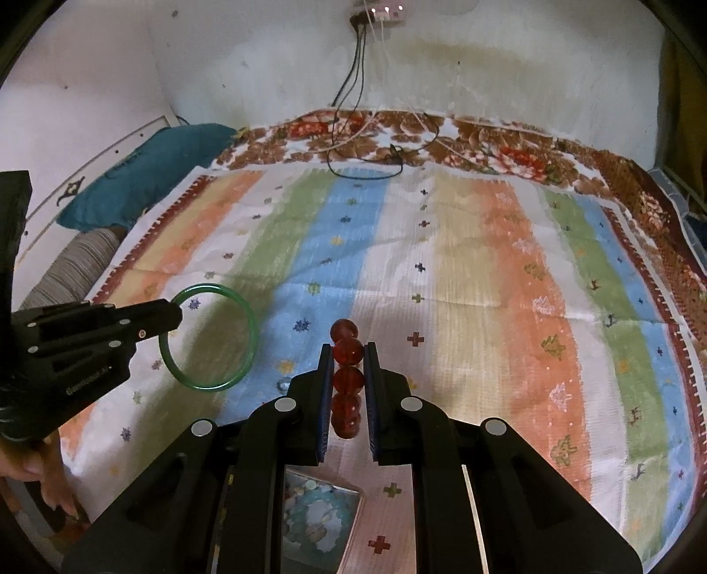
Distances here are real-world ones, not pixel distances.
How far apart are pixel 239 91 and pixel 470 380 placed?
1171 millimetres

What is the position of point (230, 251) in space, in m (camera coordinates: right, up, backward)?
(-0.221, 0.067, -0.455)

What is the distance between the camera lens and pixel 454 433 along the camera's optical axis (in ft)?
0.23

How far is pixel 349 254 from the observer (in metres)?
0.42

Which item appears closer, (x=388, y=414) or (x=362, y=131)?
(x=388, y=414)

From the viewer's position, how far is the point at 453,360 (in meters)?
0.28

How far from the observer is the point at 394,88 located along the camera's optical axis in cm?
71.0

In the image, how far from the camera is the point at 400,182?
565 mm

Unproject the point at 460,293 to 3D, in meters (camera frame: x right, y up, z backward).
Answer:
(0.144, -0.006, -0.346)

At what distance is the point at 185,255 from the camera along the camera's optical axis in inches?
18.24

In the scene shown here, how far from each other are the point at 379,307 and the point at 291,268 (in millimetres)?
154

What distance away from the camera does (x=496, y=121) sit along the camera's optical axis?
685mm

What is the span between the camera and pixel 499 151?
62.4cm

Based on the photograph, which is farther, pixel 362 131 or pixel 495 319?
pixel 362 131

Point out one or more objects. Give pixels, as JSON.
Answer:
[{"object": "red bead bracelet", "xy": [348, 380]}]

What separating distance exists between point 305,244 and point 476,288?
10.93 inches

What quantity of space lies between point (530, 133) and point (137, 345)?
1.16m

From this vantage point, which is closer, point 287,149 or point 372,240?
point 372,240
